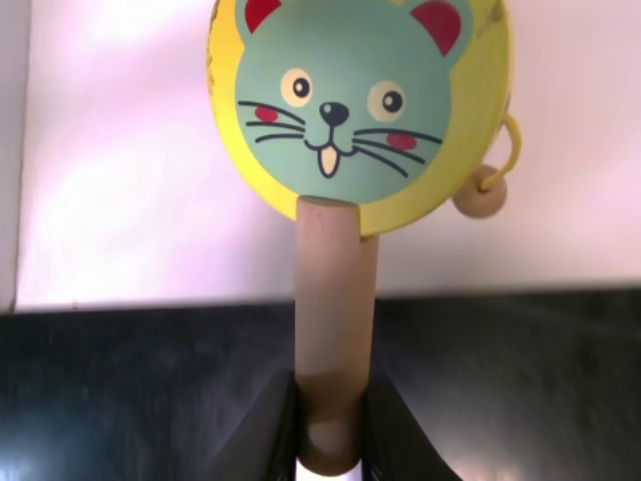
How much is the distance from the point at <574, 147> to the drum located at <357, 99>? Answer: 3.5 inches.
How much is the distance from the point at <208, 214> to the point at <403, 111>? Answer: 3.3 inches.
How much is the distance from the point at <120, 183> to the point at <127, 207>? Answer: 0.3 inches.
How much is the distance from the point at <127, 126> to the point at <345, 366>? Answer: 4.2 inches.
